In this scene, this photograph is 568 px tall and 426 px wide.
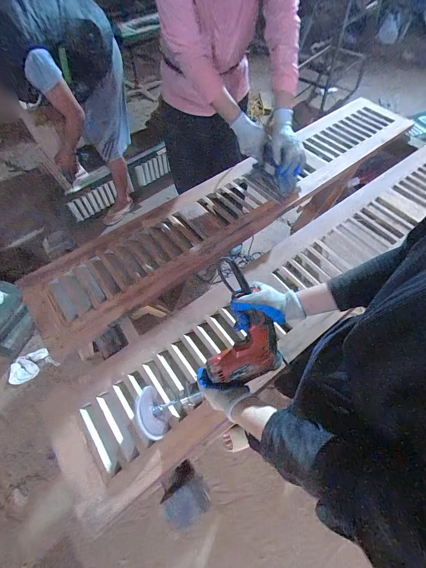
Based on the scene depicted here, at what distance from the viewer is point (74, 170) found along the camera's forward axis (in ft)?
5.754

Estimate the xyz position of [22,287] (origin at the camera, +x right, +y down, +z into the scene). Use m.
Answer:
(-0.541, 0.011, 0.710)

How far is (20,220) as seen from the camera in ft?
5.931

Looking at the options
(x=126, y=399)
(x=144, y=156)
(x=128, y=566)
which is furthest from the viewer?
(x=144, y=156)

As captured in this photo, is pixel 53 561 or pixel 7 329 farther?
pixel 7 329

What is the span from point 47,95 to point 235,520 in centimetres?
197.6

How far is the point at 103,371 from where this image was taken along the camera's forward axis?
1.987 feet

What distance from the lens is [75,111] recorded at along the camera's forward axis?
125.3cm

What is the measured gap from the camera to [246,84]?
1045 millimetres

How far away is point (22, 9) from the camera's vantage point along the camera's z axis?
88.8cm

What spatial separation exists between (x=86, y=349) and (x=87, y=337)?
0.032 metres

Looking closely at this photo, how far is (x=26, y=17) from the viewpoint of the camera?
2.983 feet

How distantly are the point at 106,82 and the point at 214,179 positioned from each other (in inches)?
33.80

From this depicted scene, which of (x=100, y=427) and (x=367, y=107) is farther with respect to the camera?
(x=367, y=107)

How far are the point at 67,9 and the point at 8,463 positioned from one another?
204.2 centimetres

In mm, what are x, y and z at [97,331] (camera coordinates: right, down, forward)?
(-302, 123, 654)

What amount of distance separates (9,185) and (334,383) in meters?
2.277

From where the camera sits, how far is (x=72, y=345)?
633 mm

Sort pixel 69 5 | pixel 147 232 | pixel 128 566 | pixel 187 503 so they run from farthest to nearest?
pixel 69 5 → pixel 128 566 → pixel 147 232 → pixel 187 503

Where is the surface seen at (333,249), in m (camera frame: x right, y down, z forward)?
(0.369, -0.104, 0.764)

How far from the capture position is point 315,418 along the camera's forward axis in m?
0.362

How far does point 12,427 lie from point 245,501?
3.674 feet

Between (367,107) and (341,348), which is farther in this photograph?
(367,107)
